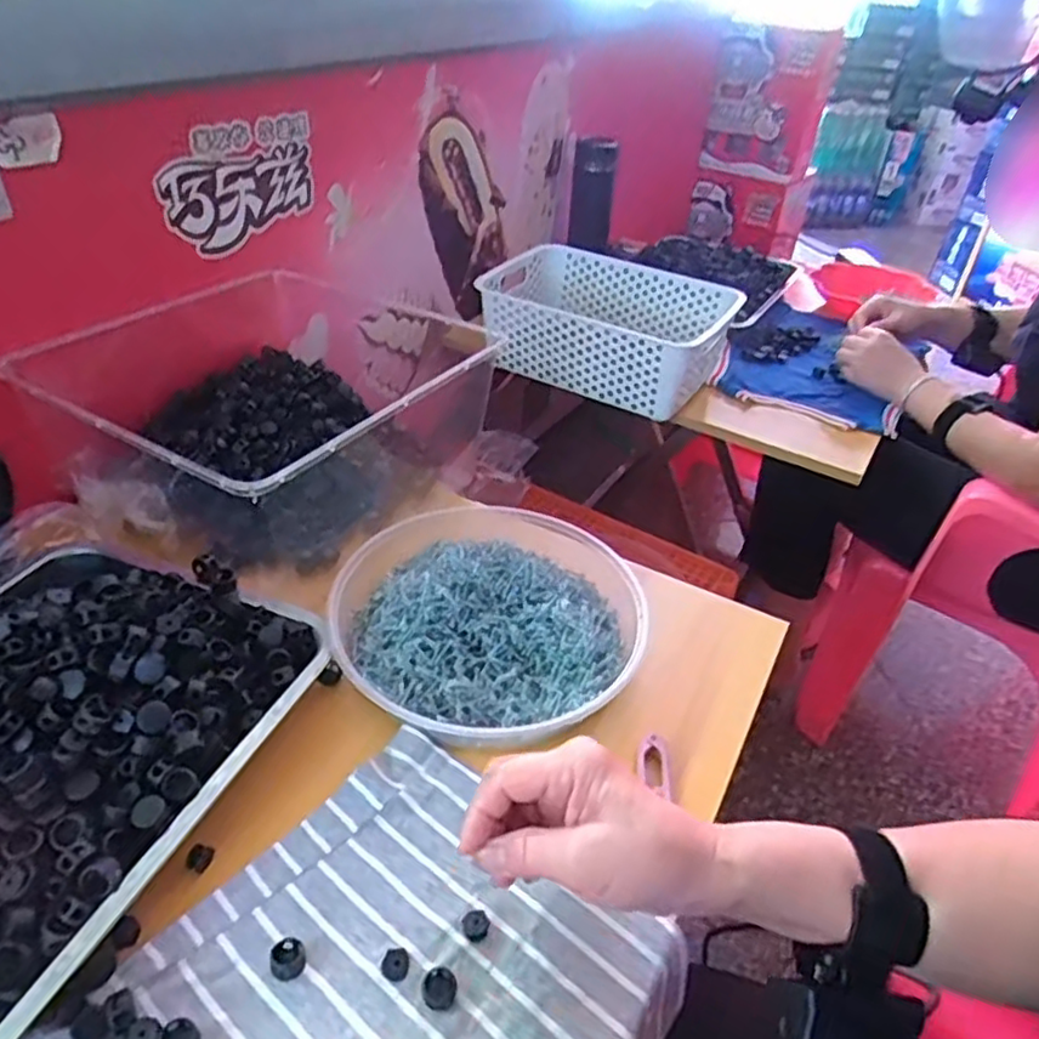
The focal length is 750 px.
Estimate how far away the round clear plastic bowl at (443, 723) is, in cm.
55.1
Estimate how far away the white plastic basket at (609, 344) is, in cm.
100.9
